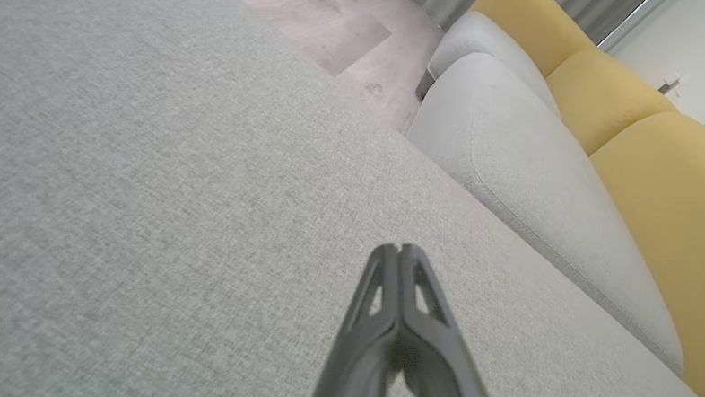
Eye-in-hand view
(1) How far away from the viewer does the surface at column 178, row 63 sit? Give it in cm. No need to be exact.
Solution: around 26 cm
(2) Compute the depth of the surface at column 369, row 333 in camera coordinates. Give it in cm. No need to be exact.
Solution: around 8 cm
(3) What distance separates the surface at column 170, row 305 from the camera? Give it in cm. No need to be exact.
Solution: around 15 cm
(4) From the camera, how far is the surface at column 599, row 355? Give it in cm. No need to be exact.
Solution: around 33 cm
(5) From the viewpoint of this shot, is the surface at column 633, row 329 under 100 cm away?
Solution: yes
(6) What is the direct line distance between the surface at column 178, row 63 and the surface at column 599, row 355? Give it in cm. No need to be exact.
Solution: around 37 cm
